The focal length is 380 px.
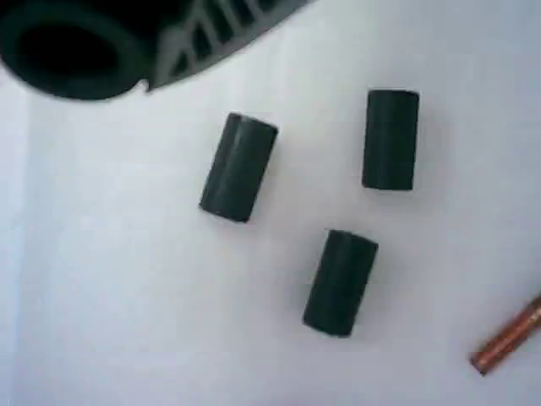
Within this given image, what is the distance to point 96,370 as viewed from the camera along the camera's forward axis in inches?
10.87

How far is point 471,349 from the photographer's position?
286 millimetres

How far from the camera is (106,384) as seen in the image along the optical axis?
27.4 cm

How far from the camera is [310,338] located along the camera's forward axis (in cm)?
28.5

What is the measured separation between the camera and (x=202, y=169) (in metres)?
0.296

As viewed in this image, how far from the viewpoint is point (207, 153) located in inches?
11.69

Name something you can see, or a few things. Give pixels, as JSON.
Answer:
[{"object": "black sleeve", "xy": [63, 51]}]
